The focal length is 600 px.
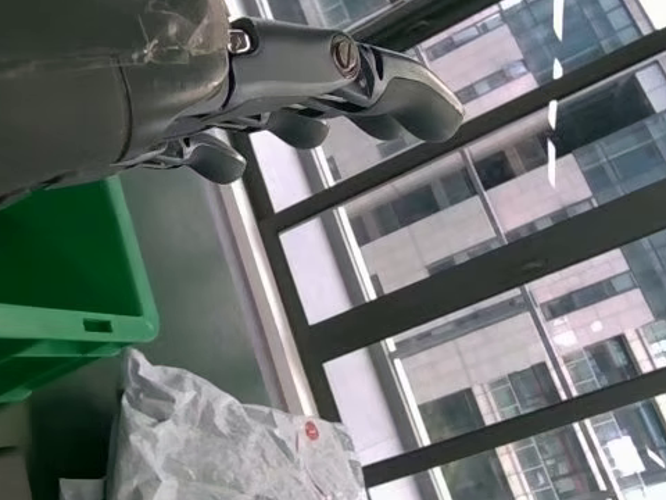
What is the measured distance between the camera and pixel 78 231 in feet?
1.327

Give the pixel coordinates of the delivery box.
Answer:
(40, 293)

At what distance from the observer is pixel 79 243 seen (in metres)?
0.402

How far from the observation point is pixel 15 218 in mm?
423

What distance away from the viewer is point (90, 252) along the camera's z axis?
39.7 centimetres

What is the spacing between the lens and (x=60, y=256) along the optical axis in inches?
15.89
